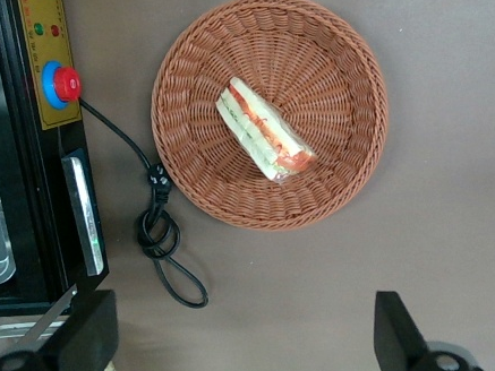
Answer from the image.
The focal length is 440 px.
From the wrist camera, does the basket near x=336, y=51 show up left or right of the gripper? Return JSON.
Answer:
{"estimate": "right"}
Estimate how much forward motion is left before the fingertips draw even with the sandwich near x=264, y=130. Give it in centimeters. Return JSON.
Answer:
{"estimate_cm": 35.1}
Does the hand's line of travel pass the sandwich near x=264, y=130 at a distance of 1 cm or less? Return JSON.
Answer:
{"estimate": false}
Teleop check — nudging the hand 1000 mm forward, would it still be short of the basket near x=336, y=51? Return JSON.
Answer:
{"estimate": false}
